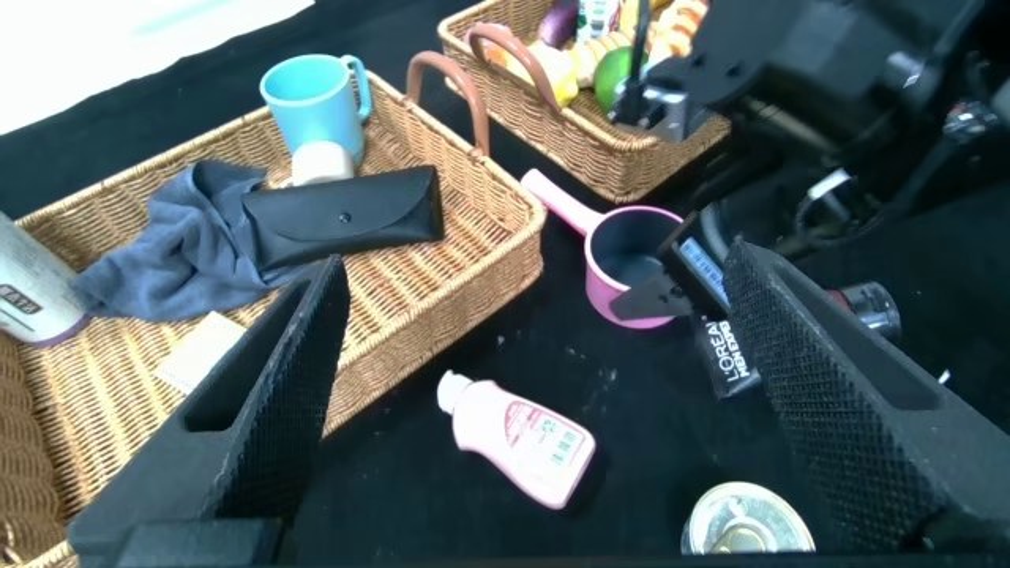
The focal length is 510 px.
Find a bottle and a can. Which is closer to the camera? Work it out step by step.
Bottle: at (538, 447), depth ~ 32.5 cm
Can: at (745, 521), depth ~ 28.7 cm
Comparison: 28.7 < 32.5
Closer to the camera: can
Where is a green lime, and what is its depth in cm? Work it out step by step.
Location: (608, 68)
Endpoints: (597, 100), (624, 48)
Apparent span = sqrt((624 - 597)**2 + (100 - 48)**2) = 59 px
True span ~ 5.6 cm
Depth = focal length * true span / apparent span = 510 * 5.6 / 59 = 48.4 cm
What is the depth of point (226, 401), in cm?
8.2
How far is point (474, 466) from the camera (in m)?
0.35
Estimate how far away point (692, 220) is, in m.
0.27
